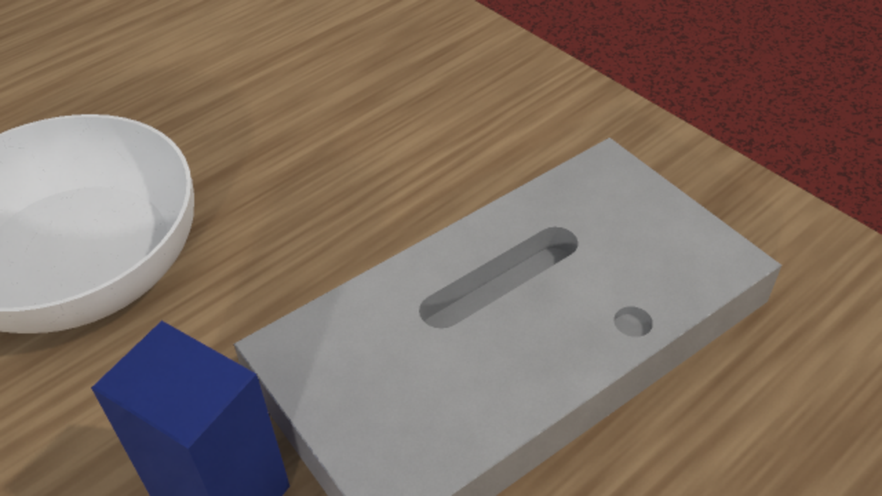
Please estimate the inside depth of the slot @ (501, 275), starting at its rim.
0.014 m
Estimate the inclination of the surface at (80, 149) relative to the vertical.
26 degrees
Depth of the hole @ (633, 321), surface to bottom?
0.005 m
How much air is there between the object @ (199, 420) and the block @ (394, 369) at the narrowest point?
0.010 m
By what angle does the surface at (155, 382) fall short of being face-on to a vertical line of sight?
0 degrees
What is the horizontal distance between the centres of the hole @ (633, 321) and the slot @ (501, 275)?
0.058 m
